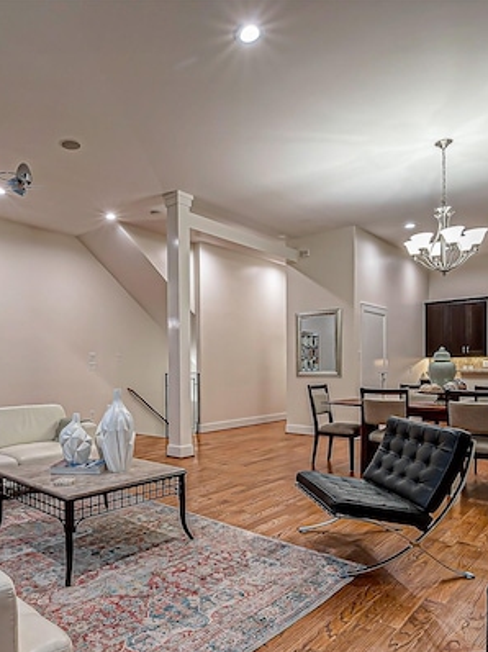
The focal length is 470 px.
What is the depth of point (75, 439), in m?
3.154
